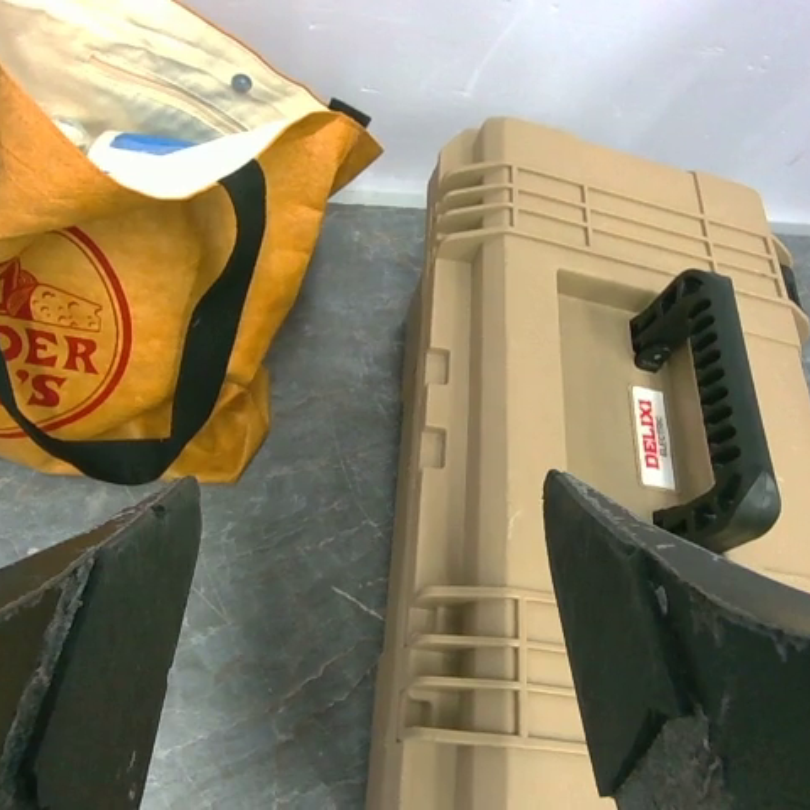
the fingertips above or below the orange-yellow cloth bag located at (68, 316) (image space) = below
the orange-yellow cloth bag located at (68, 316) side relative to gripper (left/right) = left
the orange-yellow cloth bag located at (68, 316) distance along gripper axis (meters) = 0.192
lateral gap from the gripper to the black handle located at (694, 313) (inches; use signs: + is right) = 6.3
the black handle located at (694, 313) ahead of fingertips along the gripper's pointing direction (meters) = 0.168
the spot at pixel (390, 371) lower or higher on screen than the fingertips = higher
